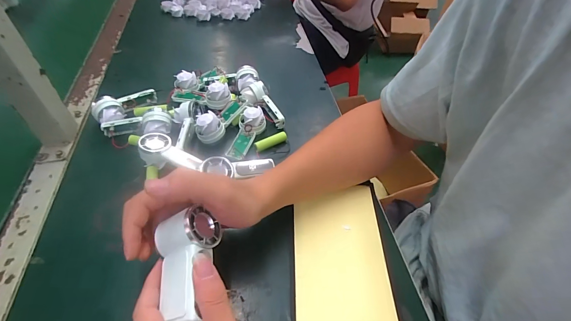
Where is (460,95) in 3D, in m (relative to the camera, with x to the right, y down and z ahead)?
(0.152, -0.056, 0.261)

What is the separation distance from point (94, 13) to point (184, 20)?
0.943 meters

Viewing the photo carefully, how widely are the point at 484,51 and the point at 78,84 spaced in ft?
1.920

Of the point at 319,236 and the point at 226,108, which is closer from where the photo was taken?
the point at 319,236

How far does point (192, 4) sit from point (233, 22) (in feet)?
0.345

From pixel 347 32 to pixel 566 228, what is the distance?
86.9 cm

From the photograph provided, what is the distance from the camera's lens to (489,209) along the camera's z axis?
10.79 inches

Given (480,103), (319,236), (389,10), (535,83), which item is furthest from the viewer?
(389,10)

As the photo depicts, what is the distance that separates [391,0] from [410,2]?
0.456ft

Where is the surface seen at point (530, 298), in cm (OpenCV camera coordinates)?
(19.6, 11.1, 24.1)

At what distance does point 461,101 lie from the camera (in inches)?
10.36

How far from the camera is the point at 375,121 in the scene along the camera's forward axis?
1.246 feet

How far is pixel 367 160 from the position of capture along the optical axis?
14.60 inches

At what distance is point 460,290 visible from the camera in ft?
1.027

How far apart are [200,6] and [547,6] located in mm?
659

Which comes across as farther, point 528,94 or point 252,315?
point 252,315

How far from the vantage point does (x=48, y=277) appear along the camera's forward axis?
30.4 cm

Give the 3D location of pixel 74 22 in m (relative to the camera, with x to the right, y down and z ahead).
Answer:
(-0.910, -0.597, 1.300)

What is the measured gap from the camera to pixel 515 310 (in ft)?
0.841

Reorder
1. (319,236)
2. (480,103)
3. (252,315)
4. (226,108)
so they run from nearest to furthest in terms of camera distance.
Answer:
(480,103) < (252,315) < (319,236) < (226,108)

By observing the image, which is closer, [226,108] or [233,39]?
[226,108]

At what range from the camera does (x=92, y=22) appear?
134.5cm

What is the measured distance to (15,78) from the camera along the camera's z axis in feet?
1.127
